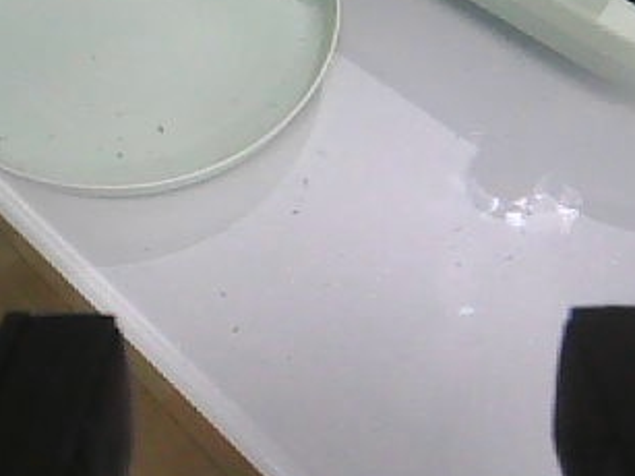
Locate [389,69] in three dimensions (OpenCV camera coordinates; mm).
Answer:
(32, -75, 450)

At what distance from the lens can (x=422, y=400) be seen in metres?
0.382

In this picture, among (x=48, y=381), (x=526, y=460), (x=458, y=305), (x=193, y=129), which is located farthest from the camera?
(x=193, y=129)

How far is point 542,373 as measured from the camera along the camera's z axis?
38.8 centimetres

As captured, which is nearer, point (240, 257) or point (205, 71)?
point (240, 257)

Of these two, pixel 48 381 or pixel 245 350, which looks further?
pixel 245 350

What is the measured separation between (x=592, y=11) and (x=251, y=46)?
14.9 centimetres

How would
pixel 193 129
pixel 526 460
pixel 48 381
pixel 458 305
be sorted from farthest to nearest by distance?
1. pixel 193 129
2. pixel 458 305
3. pixel 526 460
4. pixel 48 381

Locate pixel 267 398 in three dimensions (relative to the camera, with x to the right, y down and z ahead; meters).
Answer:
(-0.018, 0.058, 0.381)

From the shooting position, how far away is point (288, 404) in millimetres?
380

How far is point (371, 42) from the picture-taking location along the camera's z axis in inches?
17.95

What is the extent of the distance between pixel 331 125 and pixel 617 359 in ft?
1.108

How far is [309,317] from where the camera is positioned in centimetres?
39.5

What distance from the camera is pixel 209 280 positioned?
0.401 m

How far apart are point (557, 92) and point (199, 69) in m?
0.158

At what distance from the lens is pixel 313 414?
0.379 m

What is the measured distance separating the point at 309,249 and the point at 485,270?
70 millimetres

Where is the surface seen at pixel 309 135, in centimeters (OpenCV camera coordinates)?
(-0.4, -4.3, 43.2)

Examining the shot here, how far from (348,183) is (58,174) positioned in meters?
0.119

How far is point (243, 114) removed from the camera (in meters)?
0.431

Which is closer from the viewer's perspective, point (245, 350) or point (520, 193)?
point (245, 350)

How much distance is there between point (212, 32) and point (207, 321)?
138 millimetres

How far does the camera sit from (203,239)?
1.342 feet
